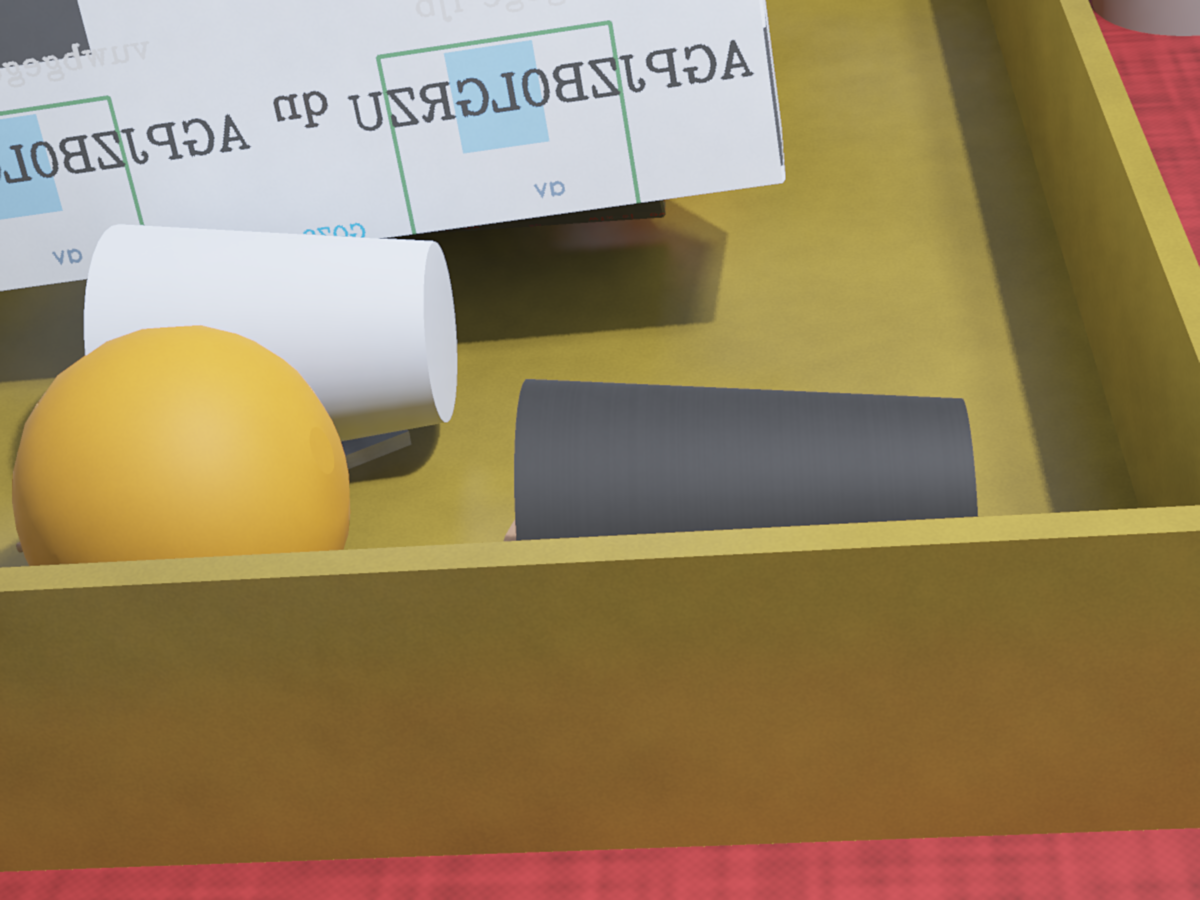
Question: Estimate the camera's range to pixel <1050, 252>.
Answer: approximately 592 mm

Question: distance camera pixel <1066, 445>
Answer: approximately 508 mm

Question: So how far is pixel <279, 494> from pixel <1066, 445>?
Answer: approximately 205 mm

